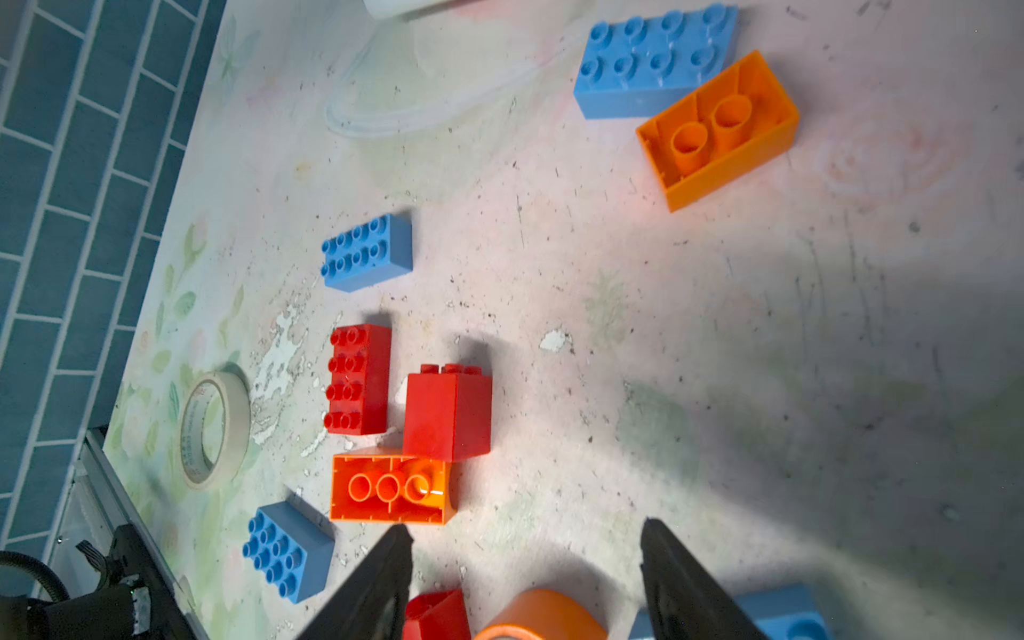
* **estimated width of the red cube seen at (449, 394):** 0.043 m.
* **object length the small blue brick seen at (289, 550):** 0.067 m.
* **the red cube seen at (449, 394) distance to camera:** 0.171 m.
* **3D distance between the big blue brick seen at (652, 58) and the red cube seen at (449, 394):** 0.165 m.
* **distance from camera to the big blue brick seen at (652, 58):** 0.155 m.
